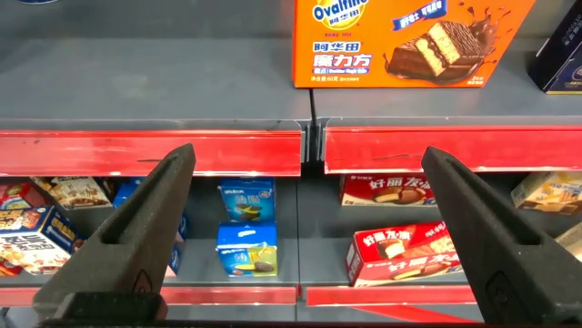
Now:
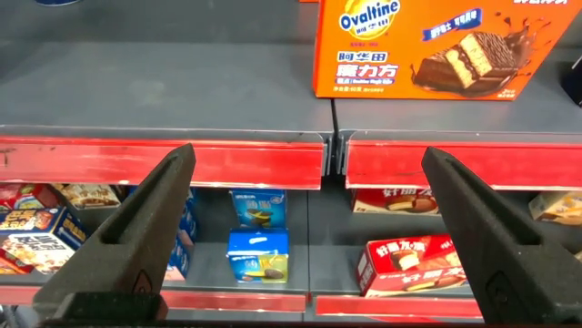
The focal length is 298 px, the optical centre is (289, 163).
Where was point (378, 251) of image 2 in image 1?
[365, 240]
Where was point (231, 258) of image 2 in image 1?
[220, 251]
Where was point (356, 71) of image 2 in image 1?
[331, 61]
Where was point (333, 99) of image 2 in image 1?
[311, 89]
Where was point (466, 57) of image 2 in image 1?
[435, 46]
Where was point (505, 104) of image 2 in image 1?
[475, 91]
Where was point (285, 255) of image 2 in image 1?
[274, 247]
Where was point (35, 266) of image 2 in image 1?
[23, 267]
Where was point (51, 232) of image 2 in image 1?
[39, 231]
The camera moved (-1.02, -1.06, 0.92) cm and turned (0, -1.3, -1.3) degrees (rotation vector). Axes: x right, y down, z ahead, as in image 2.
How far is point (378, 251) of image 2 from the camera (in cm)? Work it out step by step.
In image 1: (365, 240)
Lens distortion: small
Corrected for the turn = (365, 240) rotated by (0, 1.3, 1.3) degrees = (370, 242)
Shift in y = 242 - 251 = -9 px, too small to triangulate
Depth by eye ≈ 49.1 cm
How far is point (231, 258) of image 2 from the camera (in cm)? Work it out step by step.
In image 1: (220, 251)
Lens distortion: small
Corrected for the turn = (220, 251) rotated by (0, 1.3, 1.3) degrees = (225, 249)
Shift in y = 249 - 258 = -9 px, too small to triangulate
Depth by eye ≈ 47.1 cm
